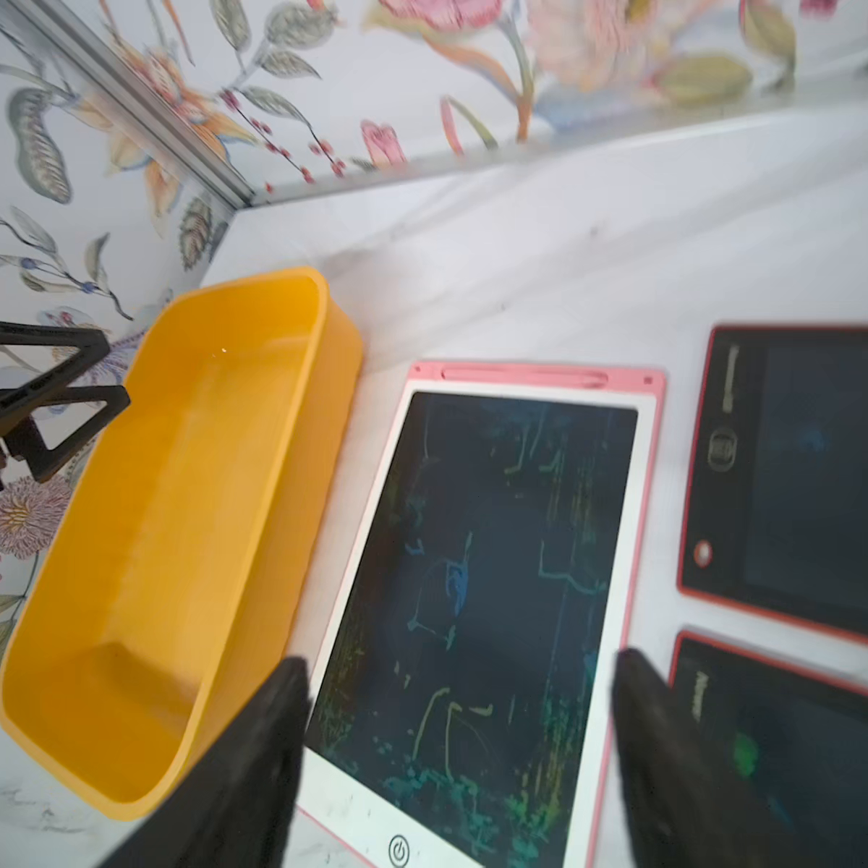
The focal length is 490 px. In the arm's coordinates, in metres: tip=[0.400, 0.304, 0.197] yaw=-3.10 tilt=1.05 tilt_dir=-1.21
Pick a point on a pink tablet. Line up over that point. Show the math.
Pink tablet: pixel (488, 563)
Going straight down, the gripper lands at: (632, 701)
Offset right in the picture: about -0.071 m
Offset up in the picture: about 0.067 m
Picture right, in the arm's axes = (cos(yaw), sin(yaw)) = (cos(-3.10), sin(-3.10)) = (-0.999, -0.042)
Picture up, in the arm's axes = (-sin(yaw), cos(yaw)) = (0.042, -0.999)
Move = offset right * picture right + offset up * picture up = -0.071 * (-0.999, -0.042) + 0.067 * (0.042, -0.999) = (0.074, -0.064) m
Target = tip + move = (0.400, 0.304) + (0.074, -0.064) = (0.474, 0.240) m
Distance to move = sqrt(0.074^2 + (-0.064)^2) = 0.098 m
Lined up before moving (within 0.02 m)? 0.098 >= 0.02, so no
